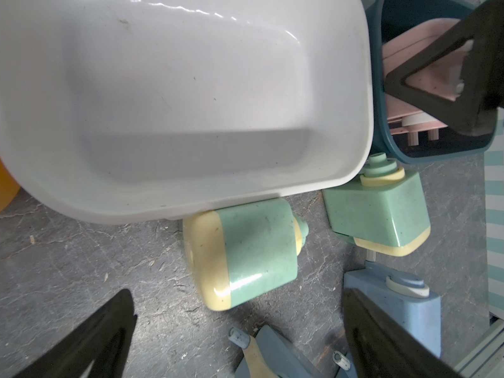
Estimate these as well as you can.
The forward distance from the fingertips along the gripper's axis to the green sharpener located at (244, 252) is 2.8 centimeters.
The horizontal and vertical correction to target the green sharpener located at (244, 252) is 0.5 centimeters to the right and 0.2 centimeters up.
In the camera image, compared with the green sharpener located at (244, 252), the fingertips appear lower.
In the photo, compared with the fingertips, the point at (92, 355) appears lower.
